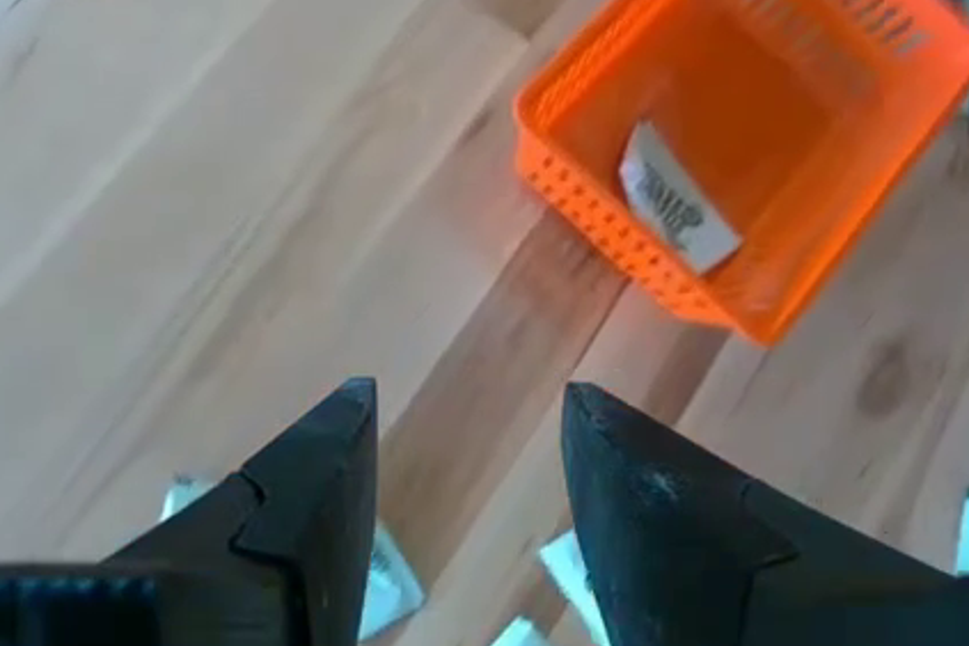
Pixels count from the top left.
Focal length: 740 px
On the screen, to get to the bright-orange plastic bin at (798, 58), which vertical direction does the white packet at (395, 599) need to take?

up

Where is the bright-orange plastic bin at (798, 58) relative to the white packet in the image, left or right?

right

